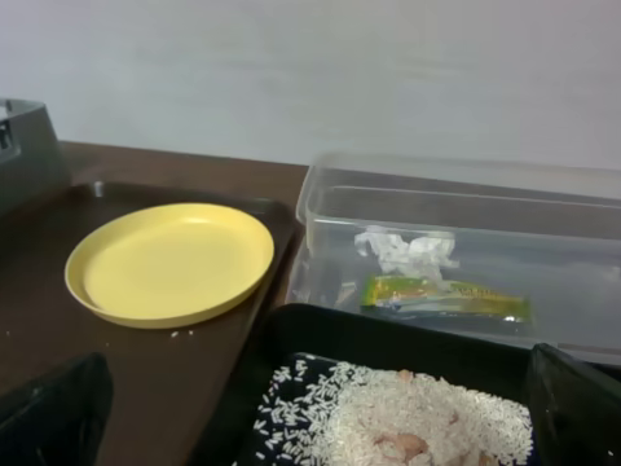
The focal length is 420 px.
> Pick the nearer of pixel [379, 394] and pixel [501, 141].
pixel [379, 394]
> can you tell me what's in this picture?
a round yellow plate sits on a dark tray, next to a clear plastic bin with a crumpled white tissue and a green and yellow wrapper in it, and a black tray of white rice-like grains with some pinkish-brown lumps is in front.
> What's the range from the camera to pixel [489, 251], in inches?
roughly 16.5in
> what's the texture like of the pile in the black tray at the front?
loose, grainy and rice-like
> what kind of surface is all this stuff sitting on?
it's a dark brown surface that looks like a tabletop, with a pale wall behind it.
